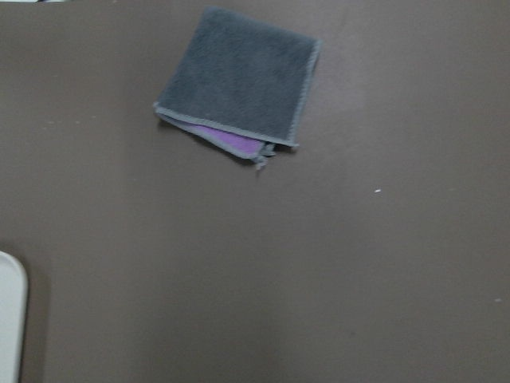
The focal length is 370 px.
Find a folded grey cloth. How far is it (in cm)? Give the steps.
Pixel: (238, 75)
Edge pixels: (185, 51), (300, 112)
Span in the image = sqrt((300 - 185)^2 + (112 - 51)^2) = 130 px
Real span ≈ 13.6 cm
Depth = focal length * real span / span in the image = 370 * 13.6 / 130 = 38.7 cm
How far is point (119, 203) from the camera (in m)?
0.35
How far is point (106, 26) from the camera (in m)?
0.40
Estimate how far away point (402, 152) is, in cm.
33.6
